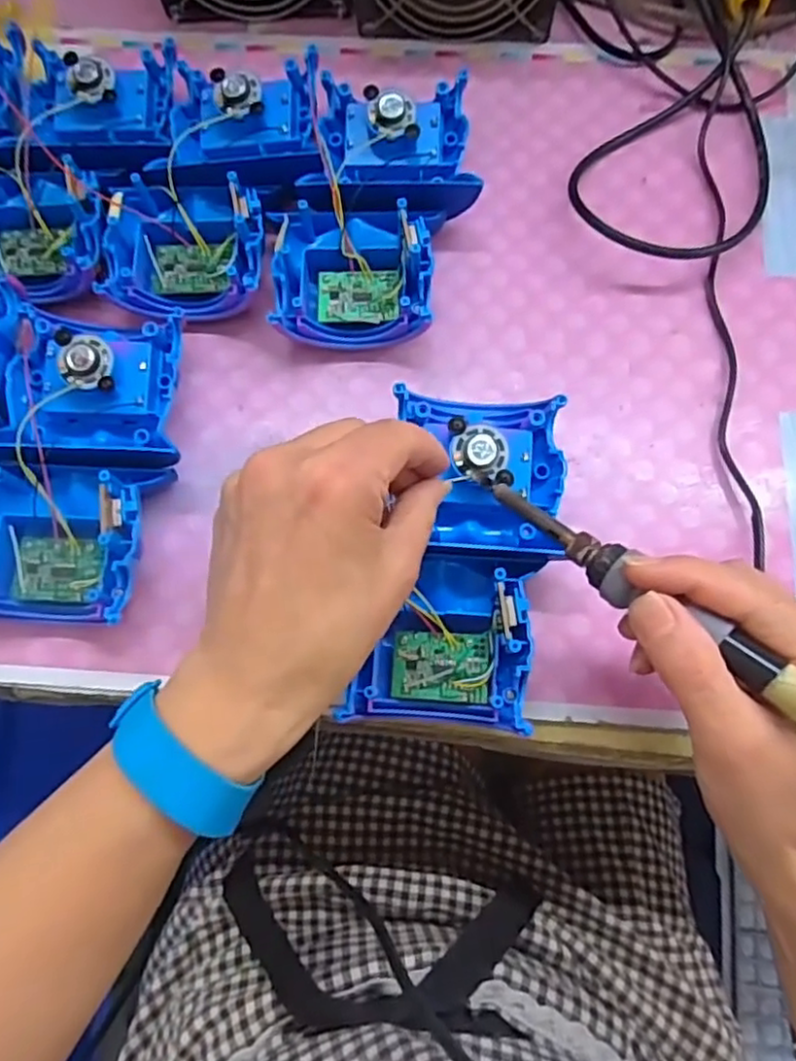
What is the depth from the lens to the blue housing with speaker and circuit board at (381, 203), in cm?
36.6
